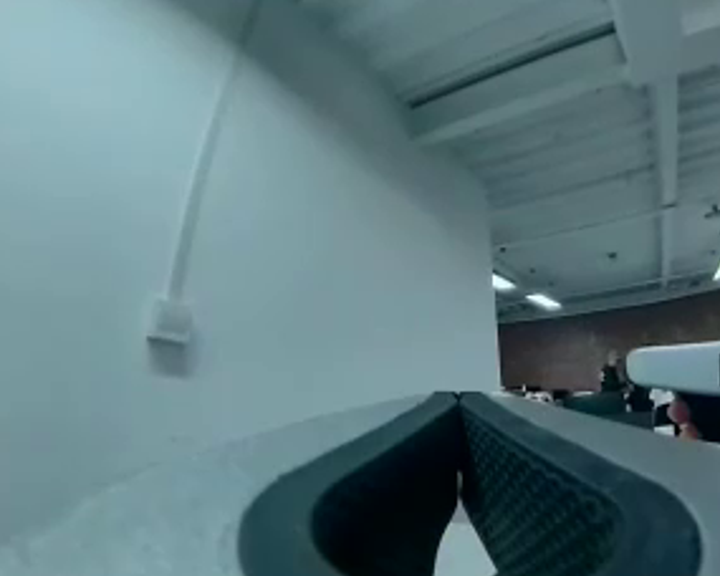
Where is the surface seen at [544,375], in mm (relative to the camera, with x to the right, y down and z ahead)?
(2564, 1344, 5085)

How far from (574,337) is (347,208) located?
4.734 m

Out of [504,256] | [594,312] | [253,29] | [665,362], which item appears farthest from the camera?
[594,312]

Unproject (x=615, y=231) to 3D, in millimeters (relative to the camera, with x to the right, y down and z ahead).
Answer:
(2556, -497, 3257)

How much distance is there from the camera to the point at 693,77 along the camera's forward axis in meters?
1.335

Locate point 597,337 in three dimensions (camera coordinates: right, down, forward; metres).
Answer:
(3.269, 0.824, 4.747)

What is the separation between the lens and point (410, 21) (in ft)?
4.453

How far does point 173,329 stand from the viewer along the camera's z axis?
90.0 centimetres

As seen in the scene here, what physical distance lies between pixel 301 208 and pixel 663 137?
201.7cm

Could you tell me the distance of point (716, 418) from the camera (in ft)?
0.533

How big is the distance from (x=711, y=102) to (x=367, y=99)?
2.070 meters

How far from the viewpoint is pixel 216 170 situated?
105.8 centimetres

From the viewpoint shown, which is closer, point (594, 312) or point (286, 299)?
point (286, 299)

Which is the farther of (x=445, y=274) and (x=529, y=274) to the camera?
(x=529, y=274)

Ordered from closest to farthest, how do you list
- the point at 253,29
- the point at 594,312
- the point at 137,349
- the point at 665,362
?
the point at 665,362 < the point at 137,349 < the point at 253,29 < the point at 594,312

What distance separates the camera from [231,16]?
1.084m

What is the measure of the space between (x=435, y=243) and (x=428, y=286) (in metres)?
0.266

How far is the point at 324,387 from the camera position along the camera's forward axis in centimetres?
129.2

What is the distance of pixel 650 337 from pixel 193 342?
5489mm

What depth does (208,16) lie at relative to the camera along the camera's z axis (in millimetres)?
1020

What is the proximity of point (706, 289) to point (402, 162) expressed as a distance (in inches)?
197.81

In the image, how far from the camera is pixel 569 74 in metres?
1.346

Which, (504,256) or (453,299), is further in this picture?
(504,256)
